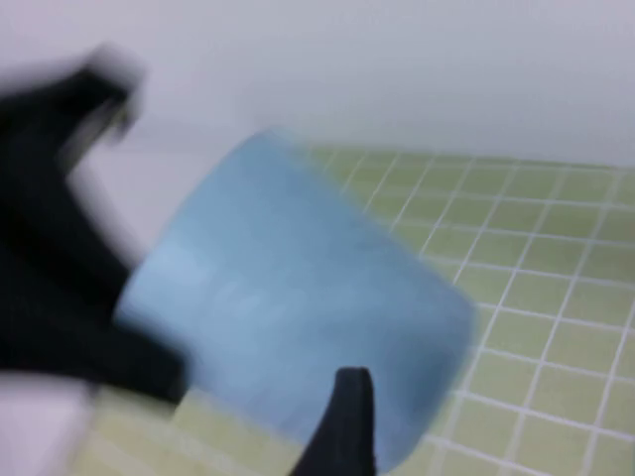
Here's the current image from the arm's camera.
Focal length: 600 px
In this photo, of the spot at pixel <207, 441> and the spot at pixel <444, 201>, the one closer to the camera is the spot at pixel <207, 441>.
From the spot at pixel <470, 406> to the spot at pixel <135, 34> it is 56 cm.
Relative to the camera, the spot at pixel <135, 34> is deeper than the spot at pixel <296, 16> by 15 cm.
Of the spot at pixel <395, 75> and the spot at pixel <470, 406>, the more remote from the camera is the spot at pixel <395, 75>.
